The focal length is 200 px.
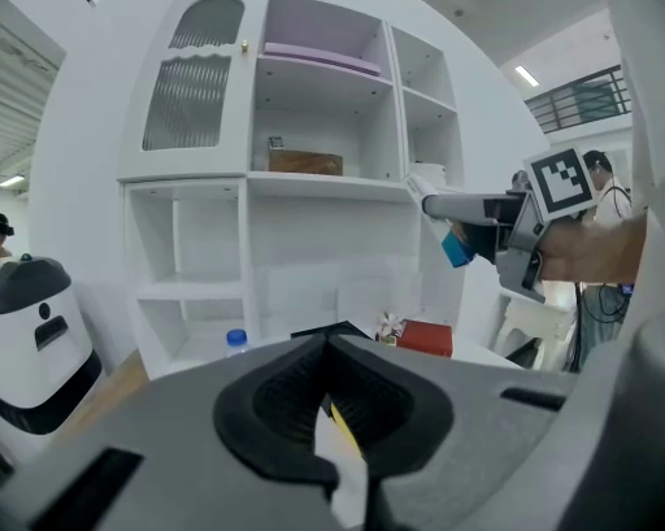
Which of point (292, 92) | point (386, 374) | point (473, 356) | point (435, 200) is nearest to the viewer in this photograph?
point (386, 374)

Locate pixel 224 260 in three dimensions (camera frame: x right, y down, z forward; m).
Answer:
(-0.384, -0.012, 0.638)

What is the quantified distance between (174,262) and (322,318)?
58.0cm

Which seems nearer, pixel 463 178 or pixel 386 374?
pixel 386 374

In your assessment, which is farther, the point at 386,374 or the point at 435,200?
the point at 435,200

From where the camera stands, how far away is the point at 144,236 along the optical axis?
0.364 metres

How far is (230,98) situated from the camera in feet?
0.987

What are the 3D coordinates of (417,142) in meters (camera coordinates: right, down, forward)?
(0.389, -0.543, 0.733)

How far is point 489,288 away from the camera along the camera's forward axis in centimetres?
105.3

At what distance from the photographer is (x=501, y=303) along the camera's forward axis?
1135mm

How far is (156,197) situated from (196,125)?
244mm

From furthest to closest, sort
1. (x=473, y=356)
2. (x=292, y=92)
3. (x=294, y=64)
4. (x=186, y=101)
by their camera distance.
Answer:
(x=473, y=356), (x=292, y=92), (x=294, y=64), (x=186, y=101)

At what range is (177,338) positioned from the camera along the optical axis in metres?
0.515

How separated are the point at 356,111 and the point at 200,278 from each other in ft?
2.521

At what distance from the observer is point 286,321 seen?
0.743m

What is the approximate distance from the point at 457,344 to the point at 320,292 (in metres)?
0.547

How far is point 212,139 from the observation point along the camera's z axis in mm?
315

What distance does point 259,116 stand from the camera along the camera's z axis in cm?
53.7

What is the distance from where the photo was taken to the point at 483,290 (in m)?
1.034

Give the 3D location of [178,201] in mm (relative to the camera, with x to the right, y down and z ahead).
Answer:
(-537, -209, 546)

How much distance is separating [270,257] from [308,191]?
0.289 meters

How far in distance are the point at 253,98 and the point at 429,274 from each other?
2.952 ft

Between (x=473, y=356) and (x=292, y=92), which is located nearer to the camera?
(x=292, y=92)
